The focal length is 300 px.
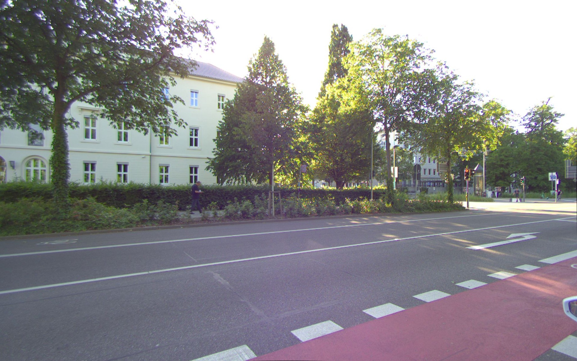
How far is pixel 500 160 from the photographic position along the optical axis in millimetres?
53480

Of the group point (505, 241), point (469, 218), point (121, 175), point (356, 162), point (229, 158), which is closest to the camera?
point (505, 241)

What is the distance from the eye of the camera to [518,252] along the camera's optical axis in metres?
6.75

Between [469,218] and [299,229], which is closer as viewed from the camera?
[299,229]

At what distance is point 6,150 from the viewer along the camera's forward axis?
2464 centimetres

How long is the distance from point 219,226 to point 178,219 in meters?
2.29

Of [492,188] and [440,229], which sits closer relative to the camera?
[440,229]

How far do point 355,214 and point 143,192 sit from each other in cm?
1186

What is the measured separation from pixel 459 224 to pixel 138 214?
12408 millimetres

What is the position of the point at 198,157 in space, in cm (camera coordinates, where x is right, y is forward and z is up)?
(-1022, 3284, 267)

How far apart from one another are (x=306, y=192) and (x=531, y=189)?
4850cm

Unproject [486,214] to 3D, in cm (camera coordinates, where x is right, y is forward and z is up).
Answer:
(1043, 1576, -160)

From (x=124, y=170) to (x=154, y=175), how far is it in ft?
9.03

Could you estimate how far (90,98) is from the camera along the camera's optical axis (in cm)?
1238

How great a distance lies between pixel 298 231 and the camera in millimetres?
9712

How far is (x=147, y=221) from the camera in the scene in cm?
1161

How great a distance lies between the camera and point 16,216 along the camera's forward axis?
9416 mm

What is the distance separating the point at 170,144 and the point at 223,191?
15562 millimetres

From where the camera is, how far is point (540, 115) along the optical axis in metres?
51.9

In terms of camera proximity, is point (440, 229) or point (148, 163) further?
point (148, 163)

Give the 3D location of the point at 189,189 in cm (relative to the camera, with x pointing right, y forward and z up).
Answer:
(-543, 1588, -35)

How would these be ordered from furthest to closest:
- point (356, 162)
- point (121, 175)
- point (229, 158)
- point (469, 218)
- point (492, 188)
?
point (492, 188) > point (121, 175) > point (356, 162) > point (229, 158) > point (469, 218)

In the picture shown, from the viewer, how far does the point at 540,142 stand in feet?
180
